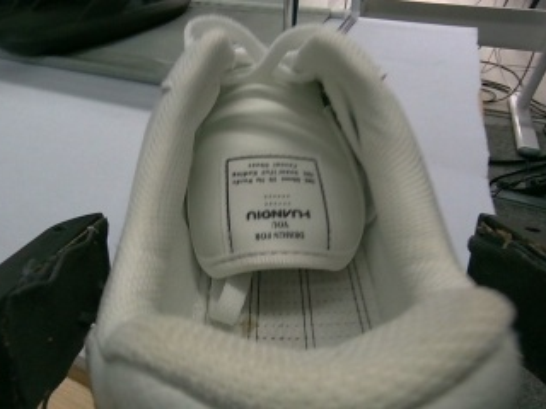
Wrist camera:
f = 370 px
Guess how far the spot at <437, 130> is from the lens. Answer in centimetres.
It's about 27.6 cm away.
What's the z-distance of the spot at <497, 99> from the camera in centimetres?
It's about 172.4 cm away.
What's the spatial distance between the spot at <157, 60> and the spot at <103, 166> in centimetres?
Roughly 17.1 cm in a straight line.
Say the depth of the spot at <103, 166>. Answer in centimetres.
Looks like 24.0 cm.
